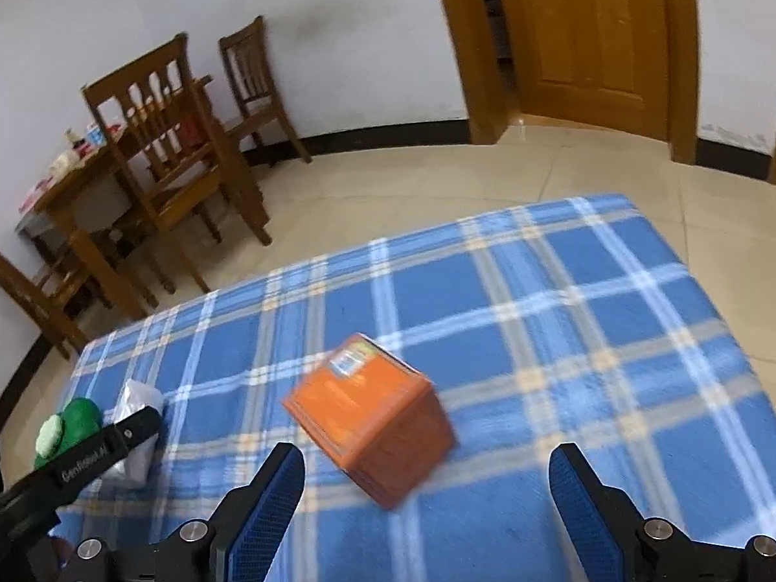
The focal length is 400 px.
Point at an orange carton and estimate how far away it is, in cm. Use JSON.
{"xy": [370, 418], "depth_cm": 13.2}
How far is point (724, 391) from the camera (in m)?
0.153
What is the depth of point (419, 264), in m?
0.264
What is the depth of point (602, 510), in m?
0.078
